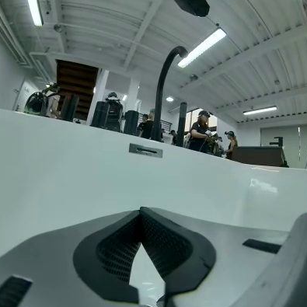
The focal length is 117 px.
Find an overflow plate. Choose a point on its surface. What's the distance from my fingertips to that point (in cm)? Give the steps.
Where the fingertips would meet: pixel (149, 202), depth ≈ 11.0 cm
Overflow plate: pixel (146, 152), depth ≈ 35.0 cm
Ahead = object depth - fingertip depth = 35.0 - 11.0 = 24.0 cm
Right of the fingertips ≈ 0.6 cm
Down from the fingertips ≈ -4.4 cm
Total distance = sqrt(ahead^2 + right^2 + down^2) = sqrt(24.0^2 + 0.6^2 + (-4.4)^2) = 24.4 cm
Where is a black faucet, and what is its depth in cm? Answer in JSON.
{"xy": [158, 106], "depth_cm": 41.7}
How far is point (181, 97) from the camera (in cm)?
357.9
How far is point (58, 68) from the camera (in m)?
2.597
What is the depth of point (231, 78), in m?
2.400
